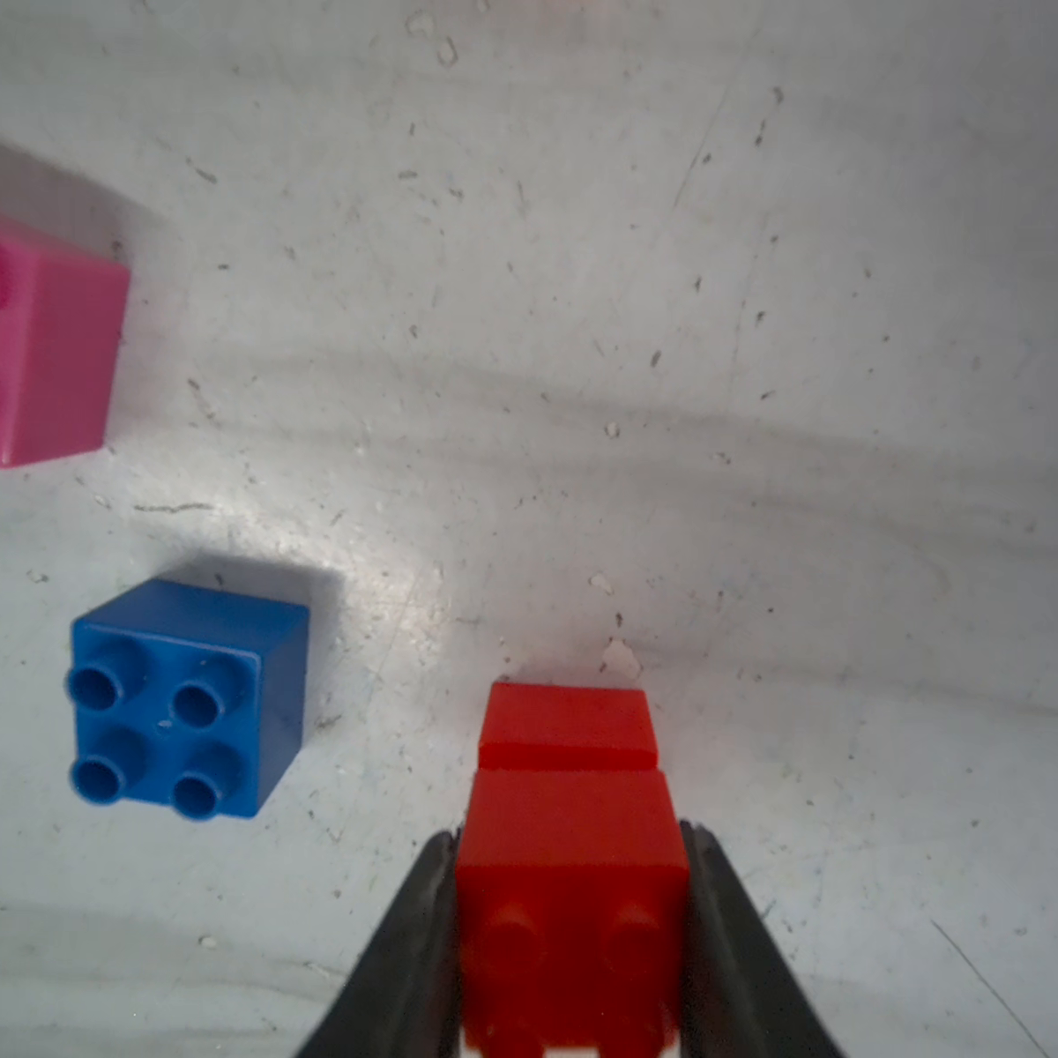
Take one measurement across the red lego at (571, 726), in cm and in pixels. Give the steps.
True span: about 3.0 cm
Opposite edges: (483, 726), (652, 726)
Span in the image = 652 - 483 = 169 px
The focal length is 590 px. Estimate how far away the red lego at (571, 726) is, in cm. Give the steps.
Depth = focal length * true span / span in the image = 590 * 3.0 / 169 = 10.5 cm
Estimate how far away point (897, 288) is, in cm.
10.3
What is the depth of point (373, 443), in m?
0.108
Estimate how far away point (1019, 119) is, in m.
0.097
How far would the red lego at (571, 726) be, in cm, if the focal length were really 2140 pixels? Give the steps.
Depth = focal length * true span / span in the image = 2140 * 3.0 / 169 = 38.0 cm
